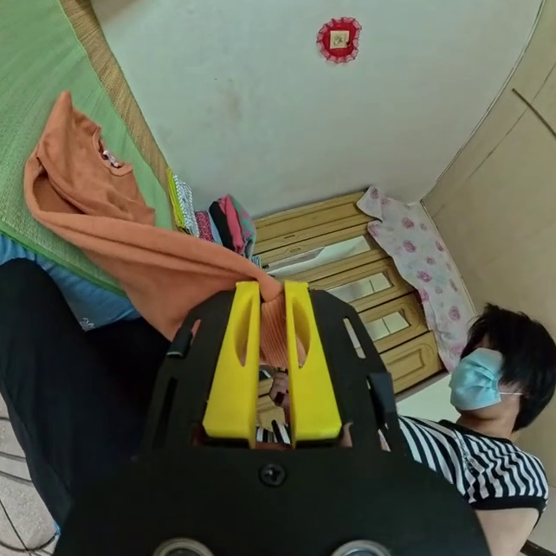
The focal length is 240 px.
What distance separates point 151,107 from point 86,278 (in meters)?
1.119

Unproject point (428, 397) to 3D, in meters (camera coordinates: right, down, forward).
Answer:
(1.283, 0.989, 1.666)

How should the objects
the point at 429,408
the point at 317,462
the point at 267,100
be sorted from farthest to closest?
1. the point at 429,408
2. the point at 267,100
3. the point at 317,462

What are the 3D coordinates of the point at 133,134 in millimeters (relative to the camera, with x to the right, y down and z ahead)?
(-661, -673, 895)

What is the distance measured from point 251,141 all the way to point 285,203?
0.857 m

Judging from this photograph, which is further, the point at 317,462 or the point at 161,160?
the point at 161,160

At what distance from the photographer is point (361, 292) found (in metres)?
2.115

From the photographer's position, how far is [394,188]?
2.636 m

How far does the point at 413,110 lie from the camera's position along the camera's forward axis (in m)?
1.566

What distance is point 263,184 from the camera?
1964 millimetres

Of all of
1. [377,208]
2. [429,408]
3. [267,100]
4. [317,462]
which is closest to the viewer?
[317,462]

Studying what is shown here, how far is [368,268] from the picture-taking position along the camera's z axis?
217.0 cm

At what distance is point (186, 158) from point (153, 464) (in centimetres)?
172.9

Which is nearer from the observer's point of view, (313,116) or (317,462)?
(317,462)

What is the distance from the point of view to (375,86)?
130.3cm

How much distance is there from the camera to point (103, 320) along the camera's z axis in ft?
2.003

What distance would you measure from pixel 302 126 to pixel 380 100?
0.639 meters

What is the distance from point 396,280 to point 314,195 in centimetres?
114.4

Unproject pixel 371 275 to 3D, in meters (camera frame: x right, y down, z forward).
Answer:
(0.864, -0.027, 2.156)

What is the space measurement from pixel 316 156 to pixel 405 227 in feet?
3.816

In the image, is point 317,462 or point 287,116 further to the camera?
point 287,116

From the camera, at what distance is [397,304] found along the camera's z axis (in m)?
2.044

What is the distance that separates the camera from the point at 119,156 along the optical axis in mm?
719
